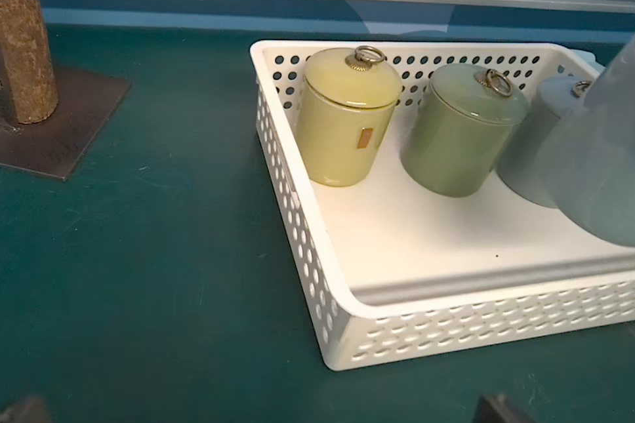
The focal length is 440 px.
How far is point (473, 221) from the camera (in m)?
0.368
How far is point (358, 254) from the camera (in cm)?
33.1
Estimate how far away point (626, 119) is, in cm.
19.4
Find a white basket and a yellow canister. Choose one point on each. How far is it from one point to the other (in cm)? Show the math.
White basket: at (426, 273), depth ≈ 32.7 cm
Yellow canister: at (352, 81), depth ≈ 33.3 cm
Difference in the image plane ≈ 14.4 cm
Depth difference = 33.3 − 32.7 = 0.6 cm
Distance = √(difference in the image plane² + depth difference²) = √(14.4² + 0.6²) = 14.4 cm
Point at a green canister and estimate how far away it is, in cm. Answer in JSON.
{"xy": [475, 109], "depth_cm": 33.7}
